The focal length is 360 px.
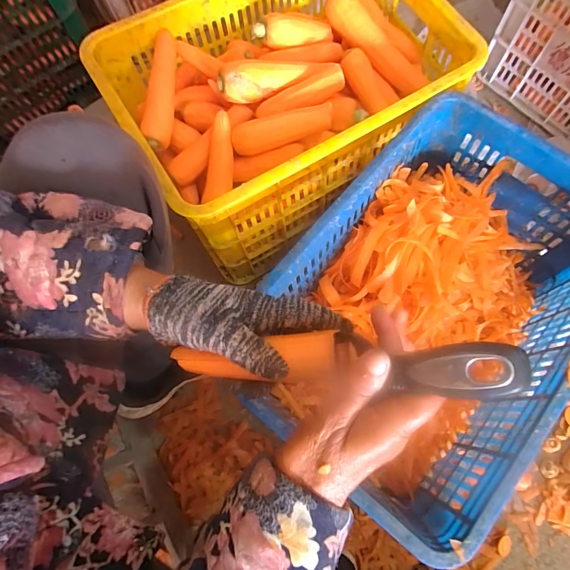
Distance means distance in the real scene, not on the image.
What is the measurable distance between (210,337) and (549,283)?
0.608 metres

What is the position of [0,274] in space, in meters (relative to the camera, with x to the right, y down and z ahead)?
(-0.211, -0.005, 0.294)

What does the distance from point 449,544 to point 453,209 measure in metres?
0.430

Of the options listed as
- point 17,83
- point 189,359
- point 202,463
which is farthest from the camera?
point 17,83

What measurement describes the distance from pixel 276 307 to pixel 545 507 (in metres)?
0.626

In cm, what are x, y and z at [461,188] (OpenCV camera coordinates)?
(27.5, -14.6, 53.5)

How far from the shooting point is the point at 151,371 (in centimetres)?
57.2

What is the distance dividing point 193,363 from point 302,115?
0.403 metres

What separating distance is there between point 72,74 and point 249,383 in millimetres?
862

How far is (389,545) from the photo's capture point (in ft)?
1.767

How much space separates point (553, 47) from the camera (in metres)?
0.670

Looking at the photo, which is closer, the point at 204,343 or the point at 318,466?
the point at 318,466

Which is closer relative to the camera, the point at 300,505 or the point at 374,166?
the point at 300,505

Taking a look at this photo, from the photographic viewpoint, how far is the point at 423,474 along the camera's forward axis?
19.68 inches

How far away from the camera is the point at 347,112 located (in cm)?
57.9

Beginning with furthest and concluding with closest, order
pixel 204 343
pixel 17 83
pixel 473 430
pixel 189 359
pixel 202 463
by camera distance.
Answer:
1. pixel 17 83
2. pixel 202 463
3. pixel 473 430
4. pixel 189 359
5. pixel 204 343

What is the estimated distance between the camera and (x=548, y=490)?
544 millimetres

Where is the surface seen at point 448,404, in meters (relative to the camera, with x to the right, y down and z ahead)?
(0.248, 0.180, 0.502)

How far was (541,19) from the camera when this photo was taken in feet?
2.161

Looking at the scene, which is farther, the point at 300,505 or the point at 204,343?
the point at 204,343

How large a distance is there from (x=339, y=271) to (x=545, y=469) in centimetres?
49.0

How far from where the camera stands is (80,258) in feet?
0.948

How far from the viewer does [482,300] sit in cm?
52.1
